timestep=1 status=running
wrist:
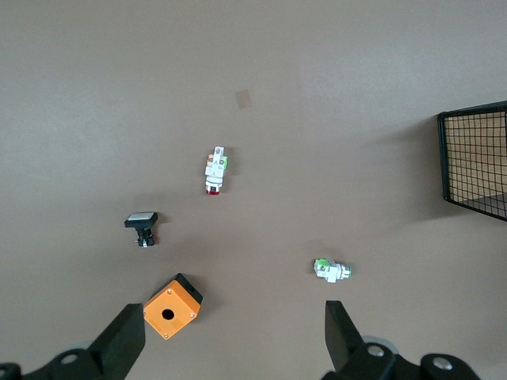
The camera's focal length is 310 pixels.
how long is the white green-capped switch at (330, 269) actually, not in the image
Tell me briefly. 7.0 centimetres.
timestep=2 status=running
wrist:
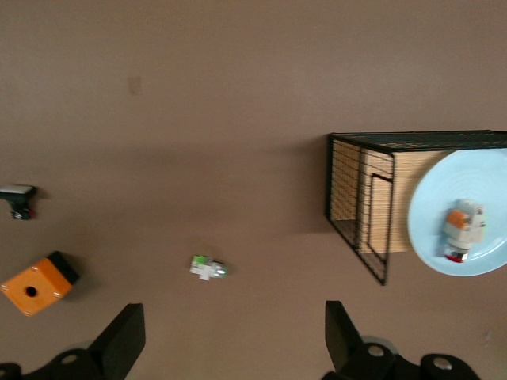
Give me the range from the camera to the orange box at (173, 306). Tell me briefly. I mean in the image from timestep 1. Looks like 52.7 centimetres.
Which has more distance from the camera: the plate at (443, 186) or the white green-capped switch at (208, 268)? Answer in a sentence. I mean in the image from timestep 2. I'd go with the white green-capped switch.
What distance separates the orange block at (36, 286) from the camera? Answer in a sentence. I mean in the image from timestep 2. Its depth is about 51.9 centimetres.
